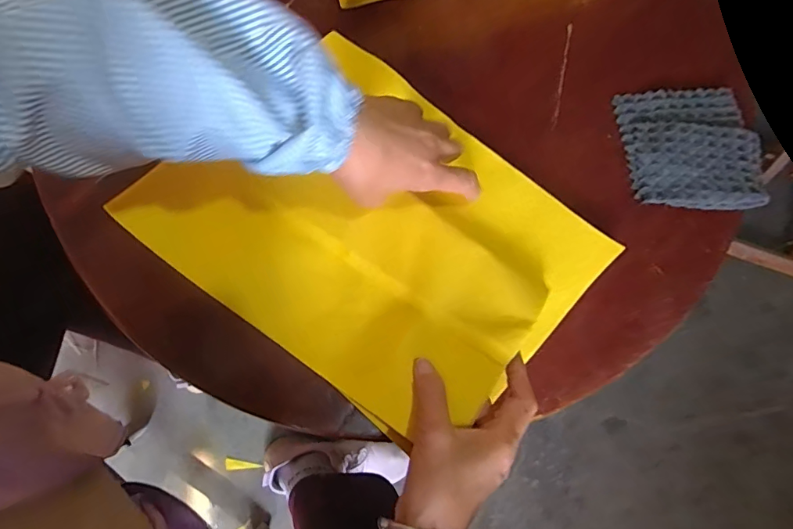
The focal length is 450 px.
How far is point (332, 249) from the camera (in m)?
0.384
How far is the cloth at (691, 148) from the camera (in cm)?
44.4
